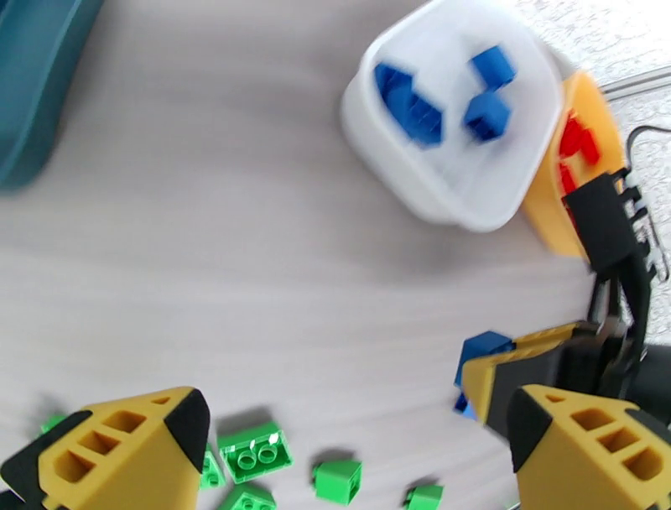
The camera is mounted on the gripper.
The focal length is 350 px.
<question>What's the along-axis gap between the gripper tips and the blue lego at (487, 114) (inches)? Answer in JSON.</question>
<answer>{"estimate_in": 10.0}</answer>
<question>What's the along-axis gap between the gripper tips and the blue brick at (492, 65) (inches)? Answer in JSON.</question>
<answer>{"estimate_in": 11.8}</answer>
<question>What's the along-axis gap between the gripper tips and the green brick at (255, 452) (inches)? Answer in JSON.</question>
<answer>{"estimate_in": 2.4}</answer>
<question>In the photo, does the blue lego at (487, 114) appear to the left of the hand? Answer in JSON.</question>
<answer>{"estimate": false}</answer>
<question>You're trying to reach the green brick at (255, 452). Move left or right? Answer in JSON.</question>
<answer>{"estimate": "left"}</answer>
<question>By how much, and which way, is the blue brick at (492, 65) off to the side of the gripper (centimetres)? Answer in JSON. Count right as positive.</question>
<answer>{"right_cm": 15.0}</answer>
